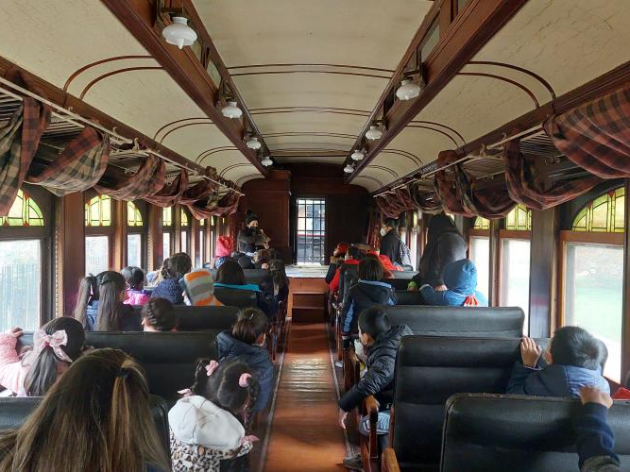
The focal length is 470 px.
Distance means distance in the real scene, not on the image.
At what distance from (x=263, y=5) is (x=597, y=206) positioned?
9.18 ft

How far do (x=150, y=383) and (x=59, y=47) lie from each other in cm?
182

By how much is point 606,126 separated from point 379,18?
1.90 metres

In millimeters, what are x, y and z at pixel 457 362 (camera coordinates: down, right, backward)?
(652, 738, -2444)

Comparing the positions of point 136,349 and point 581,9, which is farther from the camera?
point 136,349

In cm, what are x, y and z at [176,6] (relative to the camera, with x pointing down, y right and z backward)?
(-132, -80, -274)

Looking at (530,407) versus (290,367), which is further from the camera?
(290,367)

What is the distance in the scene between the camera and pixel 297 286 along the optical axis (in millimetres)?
9365

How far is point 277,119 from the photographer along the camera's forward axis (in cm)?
686

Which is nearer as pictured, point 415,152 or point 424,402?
point 424,402

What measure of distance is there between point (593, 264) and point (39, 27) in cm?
387

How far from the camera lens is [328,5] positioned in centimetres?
318

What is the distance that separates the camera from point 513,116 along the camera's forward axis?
347 centimetres

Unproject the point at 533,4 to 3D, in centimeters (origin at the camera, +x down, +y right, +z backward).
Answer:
(-100, 94, -203)

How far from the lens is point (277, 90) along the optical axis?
5.25 meters

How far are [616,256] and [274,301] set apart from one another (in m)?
3.48

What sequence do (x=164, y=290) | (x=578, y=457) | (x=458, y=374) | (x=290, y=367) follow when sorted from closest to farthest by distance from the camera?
(x=578, y=457)
(x=458, y=374)
(x=164, y=290)
(x=290, y=367)

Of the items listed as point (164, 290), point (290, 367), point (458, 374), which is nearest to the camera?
point (458, 374)

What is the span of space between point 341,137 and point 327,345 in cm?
352

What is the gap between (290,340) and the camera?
7.32 m

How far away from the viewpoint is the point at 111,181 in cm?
383

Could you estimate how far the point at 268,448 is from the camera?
11.8 feet

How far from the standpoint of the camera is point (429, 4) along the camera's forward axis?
314 cm
